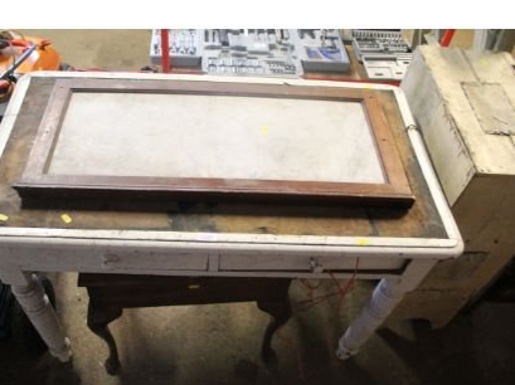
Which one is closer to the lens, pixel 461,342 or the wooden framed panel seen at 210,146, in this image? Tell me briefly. The nearer one is the wooden framed panel seen at 210,146.
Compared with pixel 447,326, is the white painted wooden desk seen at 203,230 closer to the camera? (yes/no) Yes
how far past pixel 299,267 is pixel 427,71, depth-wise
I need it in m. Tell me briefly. 0.24 meters, approximately.
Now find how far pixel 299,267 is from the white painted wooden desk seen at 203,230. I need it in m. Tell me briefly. 0.25 meters
